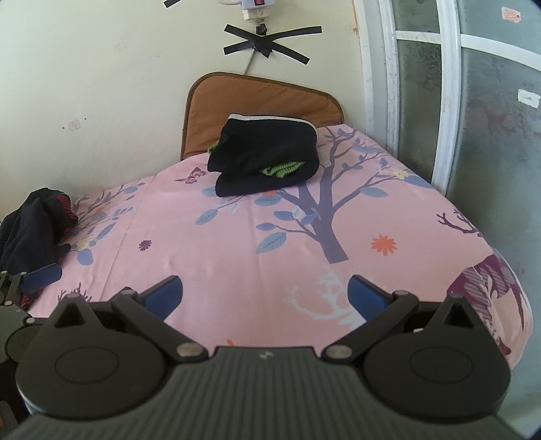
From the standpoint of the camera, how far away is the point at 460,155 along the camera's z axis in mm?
342

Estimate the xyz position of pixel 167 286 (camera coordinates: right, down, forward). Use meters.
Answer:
(-0.048, 0.033, 0.113)

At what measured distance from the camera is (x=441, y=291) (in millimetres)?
211

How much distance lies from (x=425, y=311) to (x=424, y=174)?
22.43 inches

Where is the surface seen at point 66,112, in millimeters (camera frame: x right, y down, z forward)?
(-503, -268, 443)

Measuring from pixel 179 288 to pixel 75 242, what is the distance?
46.8cm

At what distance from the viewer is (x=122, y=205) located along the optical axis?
1.664ft

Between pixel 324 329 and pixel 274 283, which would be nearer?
pixel 324 329

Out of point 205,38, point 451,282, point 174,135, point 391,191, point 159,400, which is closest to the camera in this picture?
point 159,400

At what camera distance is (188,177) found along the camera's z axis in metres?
0.509

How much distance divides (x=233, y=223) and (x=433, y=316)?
31.9cm

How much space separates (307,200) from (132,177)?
19.02 inches

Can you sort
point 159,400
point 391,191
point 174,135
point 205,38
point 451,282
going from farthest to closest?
point 174,135
point 205,38
point 391,191
point 451,282
point 159,400

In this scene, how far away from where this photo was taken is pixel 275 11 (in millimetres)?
418

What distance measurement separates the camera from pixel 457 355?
0.145 feet

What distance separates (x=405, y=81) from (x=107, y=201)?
2.577 ft

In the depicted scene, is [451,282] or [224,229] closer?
[451,282]

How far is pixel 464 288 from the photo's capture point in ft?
0.664

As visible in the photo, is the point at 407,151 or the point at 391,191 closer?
the point at 391,191

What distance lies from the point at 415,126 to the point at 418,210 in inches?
12.50

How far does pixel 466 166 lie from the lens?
13.15 inches

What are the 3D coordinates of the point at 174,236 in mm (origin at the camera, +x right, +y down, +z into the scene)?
(-141, 26, 372)

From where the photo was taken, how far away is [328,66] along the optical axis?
51.7cm
